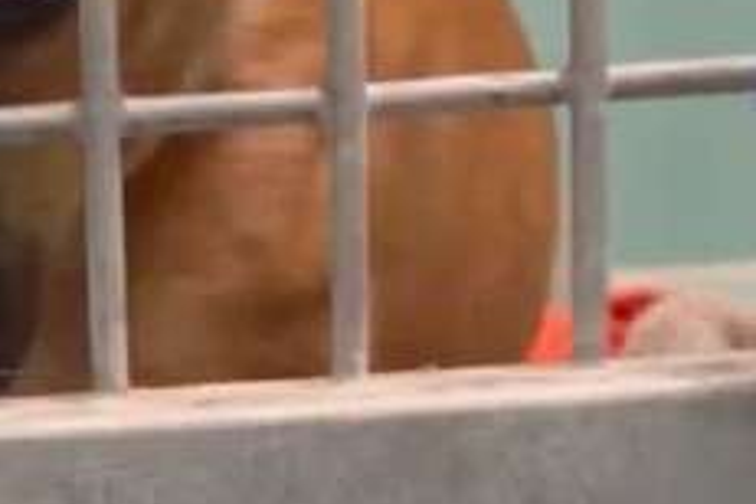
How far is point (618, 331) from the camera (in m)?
1.303
